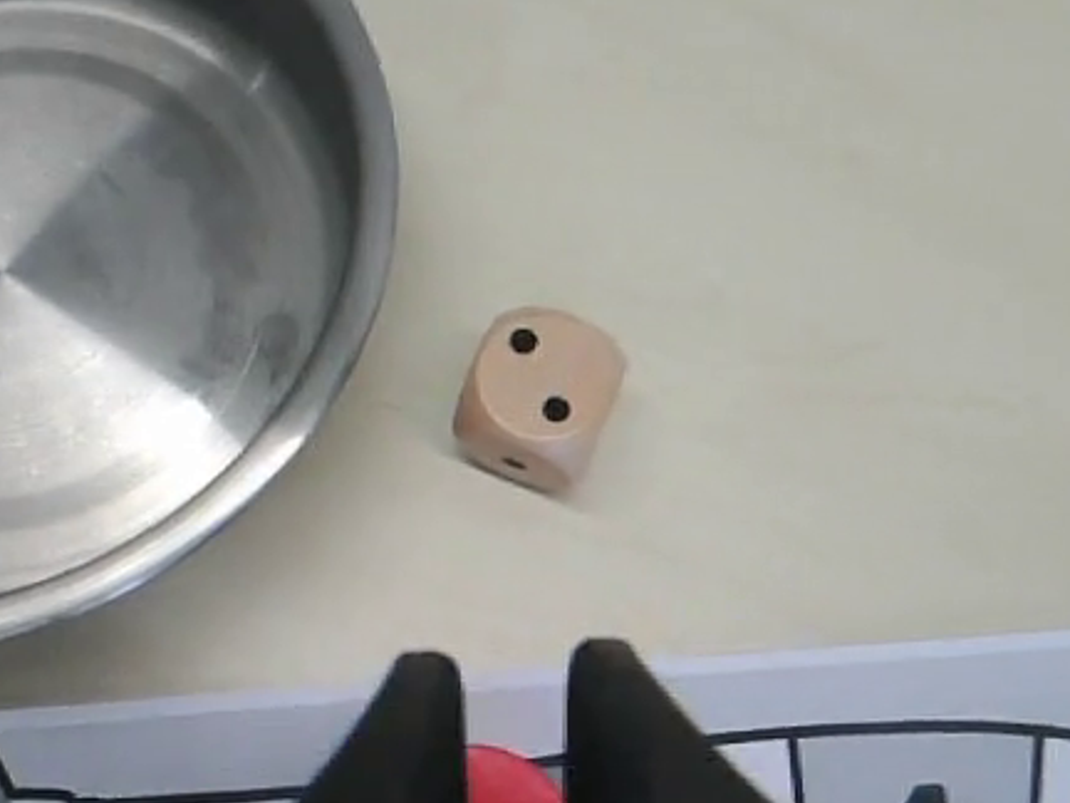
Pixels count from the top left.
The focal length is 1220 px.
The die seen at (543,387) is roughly 28 mm across.
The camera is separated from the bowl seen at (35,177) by 284 mm.
